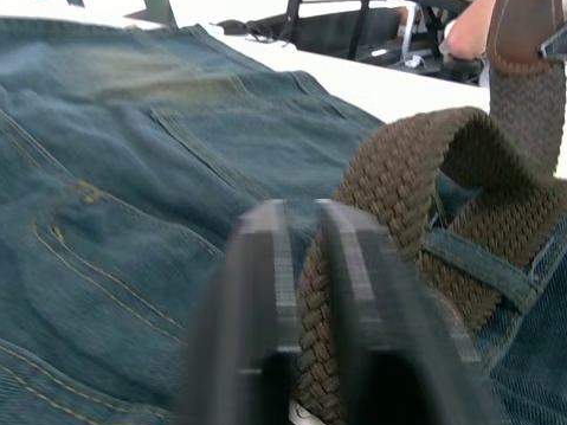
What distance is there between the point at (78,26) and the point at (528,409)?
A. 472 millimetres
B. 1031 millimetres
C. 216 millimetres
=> A.
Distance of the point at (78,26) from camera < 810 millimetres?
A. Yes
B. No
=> A.
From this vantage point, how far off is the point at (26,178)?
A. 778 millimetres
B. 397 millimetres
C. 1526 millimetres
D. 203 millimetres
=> D.
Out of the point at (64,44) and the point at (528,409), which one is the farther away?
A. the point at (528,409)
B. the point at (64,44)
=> B.
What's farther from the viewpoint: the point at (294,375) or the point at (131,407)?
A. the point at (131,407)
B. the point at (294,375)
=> A.
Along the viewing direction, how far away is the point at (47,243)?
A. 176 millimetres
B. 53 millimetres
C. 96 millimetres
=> A.
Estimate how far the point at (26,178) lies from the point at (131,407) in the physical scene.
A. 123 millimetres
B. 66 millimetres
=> A.
